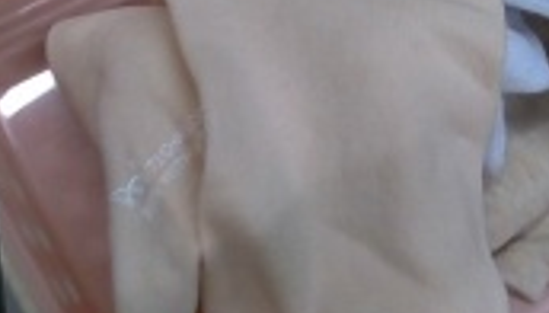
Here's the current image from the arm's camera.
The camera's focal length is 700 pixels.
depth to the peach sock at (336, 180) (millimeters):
157
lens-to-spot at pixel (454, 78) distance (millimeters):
164
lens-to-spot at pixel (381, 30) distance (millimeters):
164
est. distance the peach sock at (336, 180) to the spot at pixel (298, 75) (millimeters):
26
